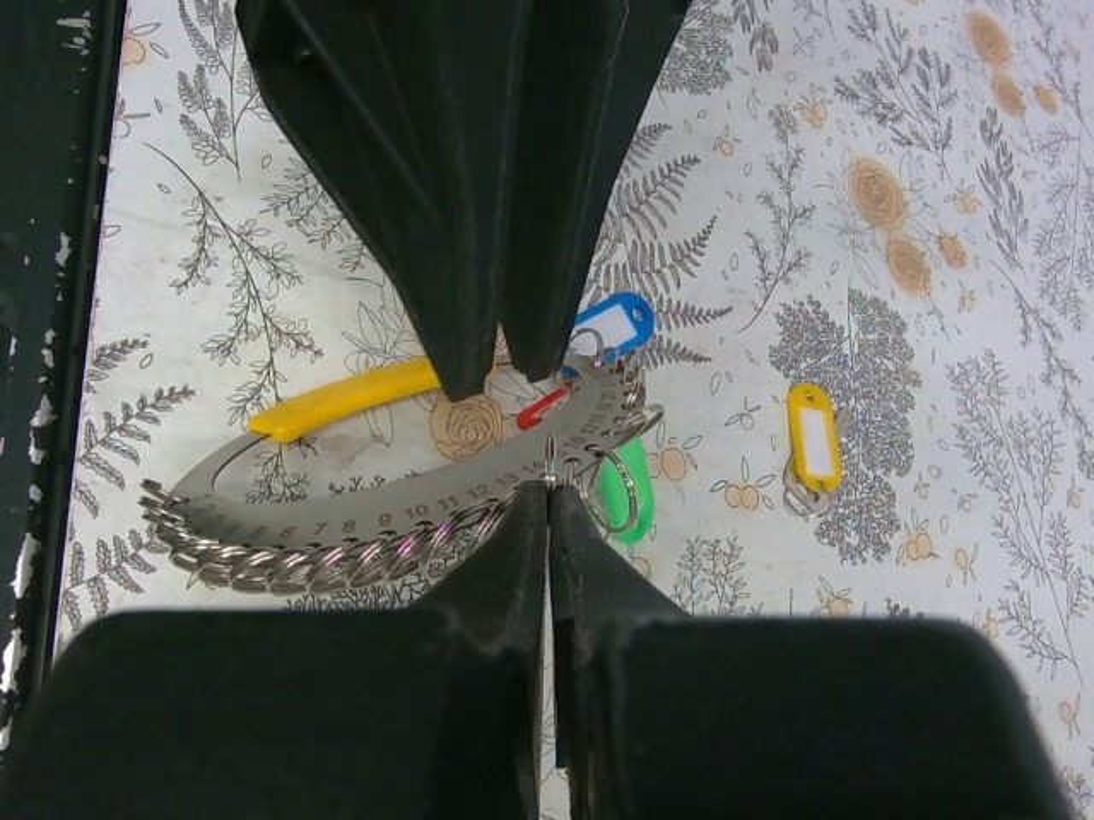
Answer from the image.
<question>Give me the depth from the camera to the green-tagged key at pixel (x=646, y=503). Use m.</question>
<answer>In camera coordinates, the green-tagged key at pixel (x=646, y=503) has a depth of 0.249 m.</answer>
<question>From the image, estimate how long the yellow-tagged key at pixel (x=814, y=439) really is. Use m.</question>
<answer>Physically, the yellow-tagged key at pixel (x=814, y=439) is about 0.049 m in length.</answer>
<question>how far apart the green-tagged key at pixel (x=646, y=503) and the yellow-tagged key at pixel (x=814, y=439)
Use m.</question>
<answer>The green-tagged key at pixel (x=646, y=503) and the yellow-tagged key at pixel (x=814, y=439) sit about 0.085 m from each other.</answer>
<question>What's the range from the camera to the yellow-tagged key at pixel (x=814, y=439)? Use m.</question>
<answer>The yellow-tagged key at pixel (x=814, y=439) lies at roughly 0.282 m from the camera.</answer>
